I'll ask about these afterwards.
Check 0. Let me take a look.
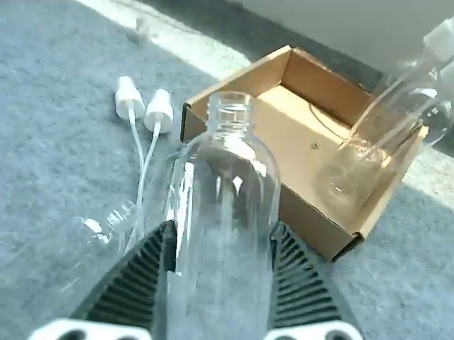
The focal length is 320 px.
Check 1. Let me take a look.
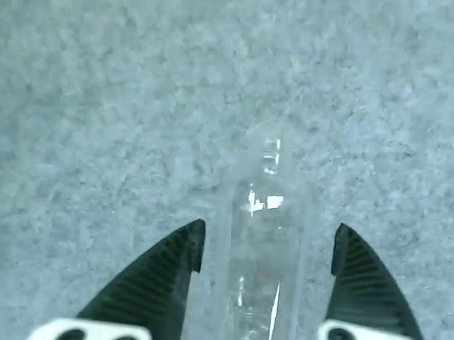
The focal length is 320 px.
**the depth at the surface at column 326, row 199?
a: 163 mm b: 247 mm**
a

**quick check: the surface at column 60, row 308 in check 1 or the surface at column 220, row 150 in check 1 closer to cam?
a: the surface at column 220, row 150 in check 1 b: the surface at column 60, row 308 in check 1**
a

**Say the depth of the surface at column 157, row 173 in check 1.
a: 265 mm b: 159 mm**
b

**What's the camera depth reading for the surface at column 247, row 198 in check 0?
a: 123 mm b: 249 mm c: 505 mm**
a

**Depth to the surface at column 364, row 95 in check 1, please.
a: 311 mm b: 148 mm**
b

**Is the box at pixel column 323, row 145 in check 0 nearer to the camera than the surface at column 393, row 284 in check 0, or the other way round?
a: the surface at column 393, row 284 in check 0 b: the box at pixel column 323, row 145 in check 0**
a

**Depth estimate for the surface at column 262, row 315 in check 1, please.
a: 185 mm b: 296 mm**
a

